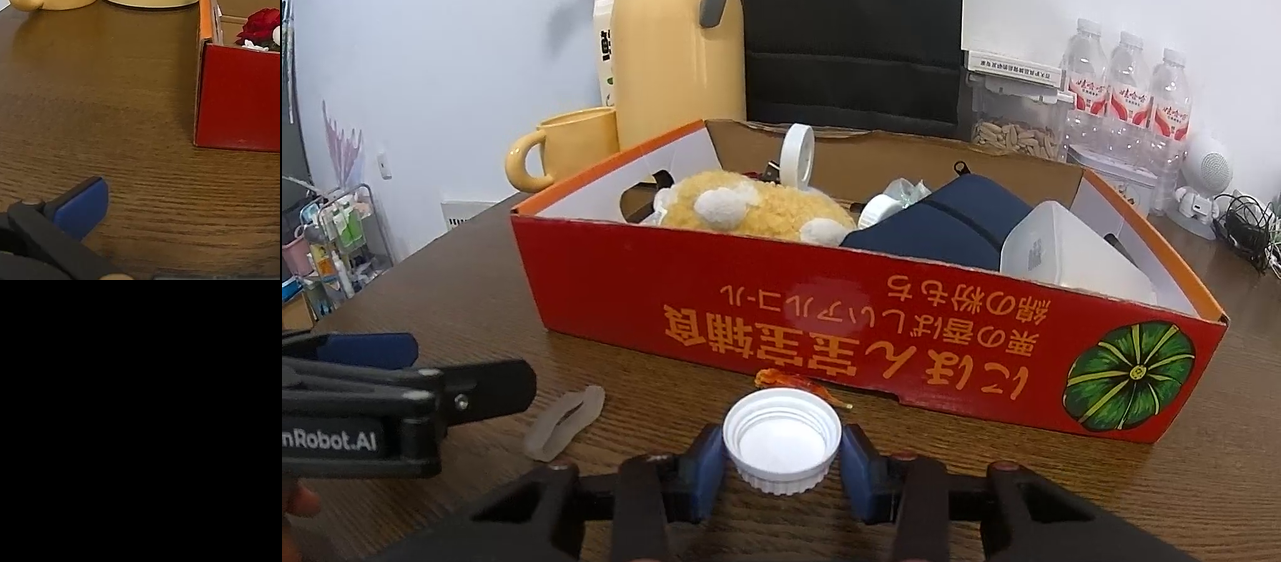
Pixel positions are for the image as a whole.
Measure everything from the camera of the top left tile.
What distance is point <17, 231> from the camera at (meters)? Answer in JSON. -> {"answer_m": 0.090}
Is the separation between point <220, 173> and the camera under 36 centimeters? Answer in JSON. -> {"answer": true}
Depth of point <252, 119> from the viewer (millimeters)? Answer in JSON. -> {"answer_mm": 194}
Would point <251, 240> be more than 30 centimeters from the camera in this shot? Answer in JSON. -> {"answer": false}
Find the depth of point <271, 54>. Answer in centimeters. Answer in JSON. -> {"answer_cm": 16.5}
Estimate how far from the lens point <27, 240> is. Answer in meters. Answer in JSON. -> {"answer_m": 0.087}
